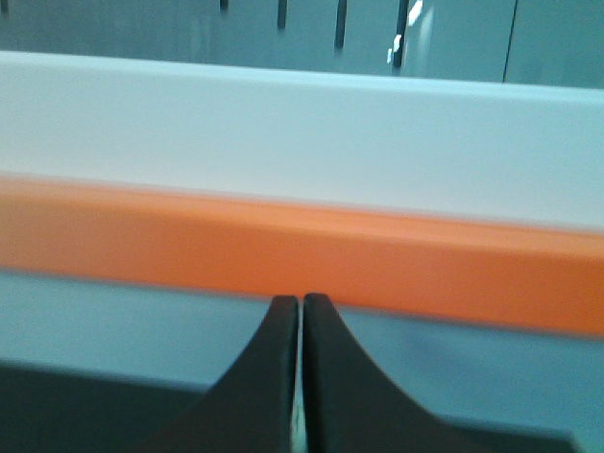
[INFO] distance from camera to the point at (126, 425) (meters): 0.294
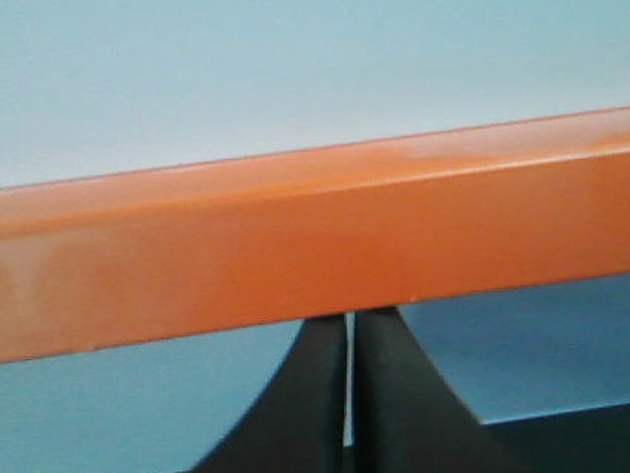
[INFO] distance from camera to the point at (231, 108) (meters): 0.137
